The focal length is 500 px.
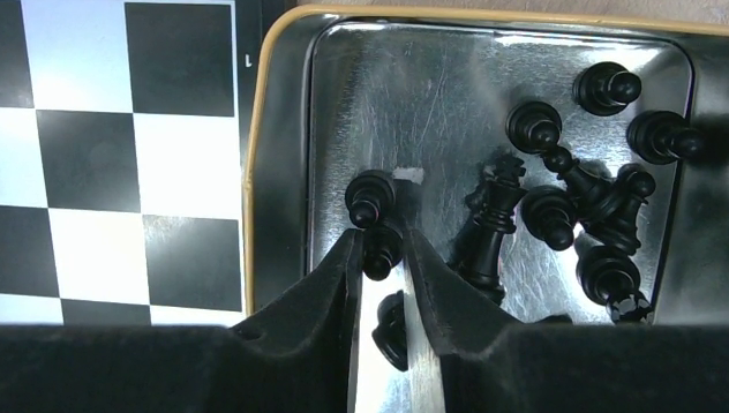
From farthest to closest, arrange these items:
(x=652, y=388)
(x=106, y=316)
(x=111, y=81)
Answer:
(x=106, y=316), (x=111, y=81), (x=652, y=388)

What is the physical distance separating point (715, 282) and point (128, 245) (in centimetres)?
17.1

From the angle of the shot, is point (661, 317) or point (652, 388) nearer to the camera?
point (652, 388)

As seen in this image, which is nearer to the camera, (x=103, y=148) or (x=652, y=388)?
(x=652, y=388)

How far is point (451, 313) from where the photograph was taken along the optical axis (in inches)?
3.31

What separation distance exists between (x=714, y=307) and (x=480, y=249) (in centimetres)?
6.3

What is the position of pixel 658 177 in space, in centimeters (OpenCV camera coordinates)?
(8.8, -0.9, 14.5)

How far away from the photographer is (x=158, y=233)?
161mm

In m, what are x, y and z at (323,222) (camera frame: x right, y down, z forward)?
(-0.013, 0.005, 0.166)

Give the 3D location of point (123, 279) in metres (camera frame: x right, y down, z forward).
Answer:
(-0.078, 0.024, 0.167)

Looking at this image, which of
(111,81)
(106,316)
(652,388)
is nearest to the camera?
(652,388)

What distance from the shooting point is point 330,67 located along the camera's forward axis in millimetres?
152

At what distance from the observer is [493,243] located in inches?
5.95

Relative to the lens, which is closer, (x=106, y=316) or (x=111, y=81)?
(x=111, y=81)

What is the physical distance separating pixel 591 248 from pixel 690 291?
0.098ft

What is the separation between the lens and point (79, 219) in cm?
16.3

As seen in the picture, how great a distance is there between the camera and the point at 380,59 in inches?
5.88

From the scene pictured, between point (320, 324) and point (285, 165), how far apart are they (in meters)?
0.072

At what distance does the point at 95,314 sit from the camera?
17.2 cm

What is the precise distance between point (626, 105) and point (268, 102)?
9.5 cm

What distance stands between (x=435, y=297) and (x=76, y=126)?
0.124 meters

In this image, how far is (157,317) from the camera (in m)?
0.168

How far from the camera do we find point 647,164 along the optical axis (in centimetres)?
14.5
